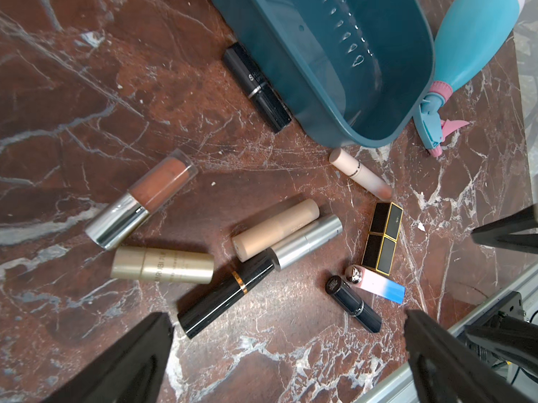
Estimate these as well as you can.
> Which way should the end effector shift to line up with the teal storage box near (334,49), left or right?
Right.
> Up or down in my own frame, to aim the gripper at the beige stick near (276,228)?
Down.
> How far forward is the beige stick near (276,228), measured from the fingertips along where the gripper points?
108 mm.
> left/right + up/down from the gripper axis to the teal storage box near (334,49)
54 mm to the right, 96 mm up.
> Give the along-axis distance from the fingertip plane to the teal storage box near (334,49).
241 mm.
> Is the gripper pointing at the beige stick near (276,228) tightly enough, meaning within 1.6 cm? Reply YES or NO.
NO.
